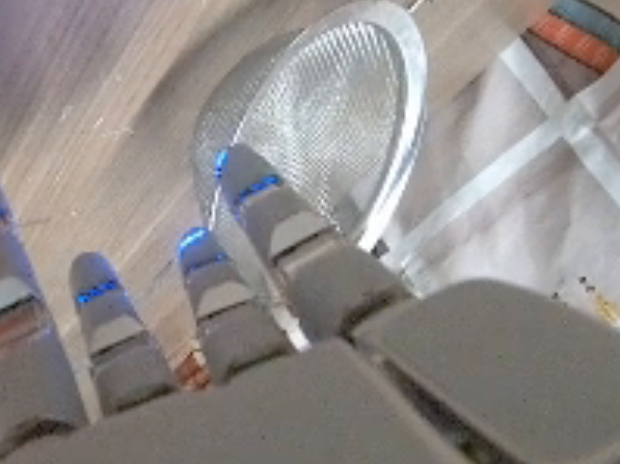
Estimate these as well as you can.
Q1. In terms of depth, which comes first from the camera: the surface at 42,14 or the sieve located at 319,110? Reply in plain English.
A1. It looks like the surface at 42,14 is nearer.

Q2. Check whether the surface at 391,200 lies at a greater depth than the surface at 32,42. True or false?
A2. true

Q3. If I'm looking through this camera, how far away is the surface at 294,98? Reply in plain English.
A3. It's roughly 31.2 cm from the lens.

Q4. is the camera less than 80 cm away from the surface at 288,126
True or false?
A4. true

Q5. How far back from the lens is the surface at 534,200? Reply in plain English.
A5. 64.7 cm, roughly.

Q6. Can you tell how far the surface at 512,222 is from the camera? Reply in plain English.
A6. That's 66.0 cm.

